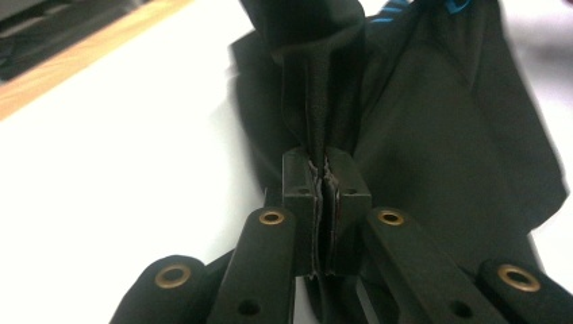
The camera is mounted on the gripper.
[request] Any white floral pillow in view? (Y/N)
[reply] N
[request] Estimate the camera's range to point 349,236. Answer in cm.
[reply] 8.3
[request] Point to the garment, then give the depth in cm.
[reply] 431,135, 22.0 cm
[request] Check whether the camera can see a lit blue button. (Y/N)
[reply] N
